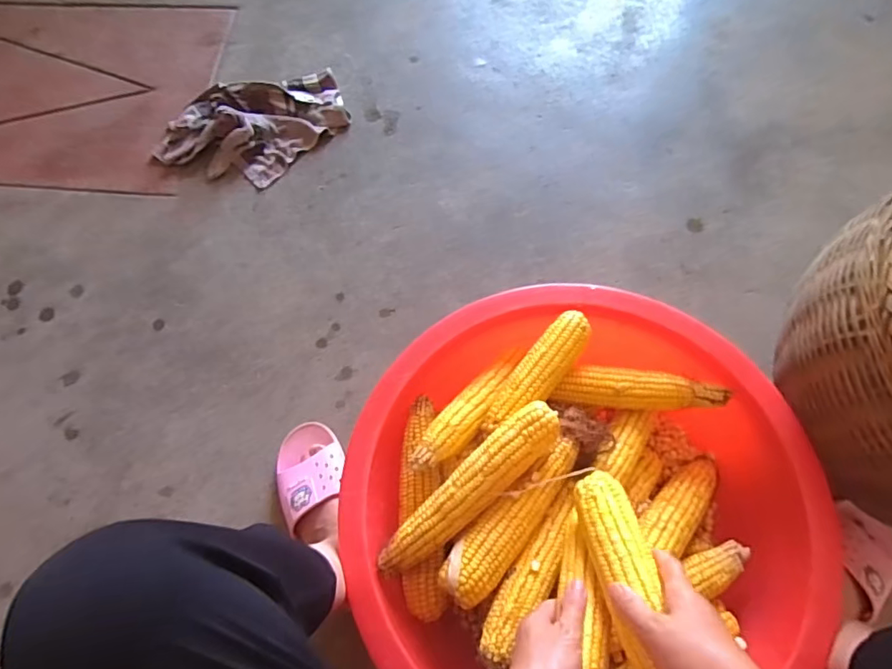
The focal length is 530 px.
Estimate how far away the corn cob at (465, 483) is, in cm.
56.8
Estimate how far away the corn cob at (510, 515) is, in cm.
57.0
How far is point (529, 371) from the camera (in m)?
0.62
